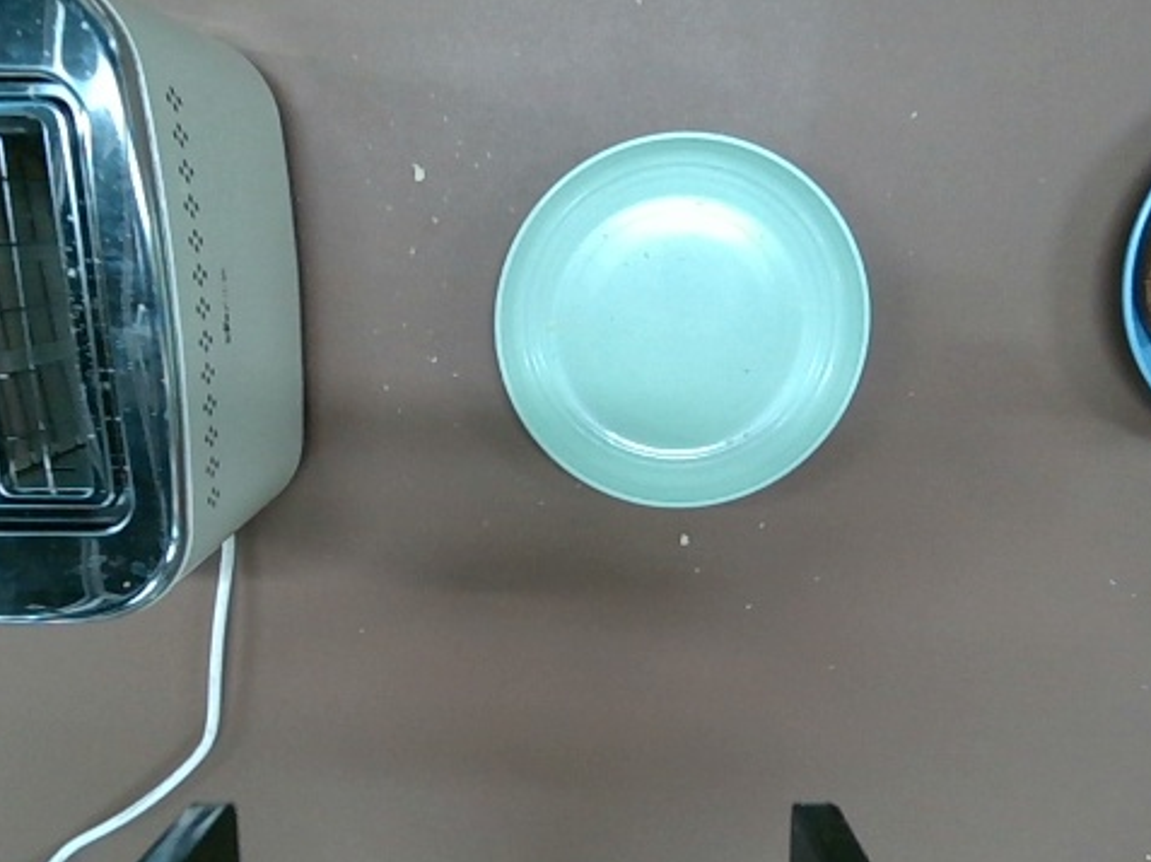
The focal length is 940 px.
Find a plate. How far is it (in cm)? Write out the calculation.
Position in the image: (684, 300)
Edge pixels: (495, 319), (869, 319)
Size in pixels = 869 - 495 = 374 px
True size ~ 19.9 cm
Depth = focal length * true size / size in pixels = 940 * 19.9 / 374 = 50.0 cm
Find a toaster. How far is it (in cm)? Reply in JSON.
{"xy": [83, 146], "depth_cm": 32.6}
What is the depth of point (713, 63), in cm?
48.6
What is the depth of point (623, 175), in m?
0.487
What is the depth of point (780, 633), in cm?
56.8
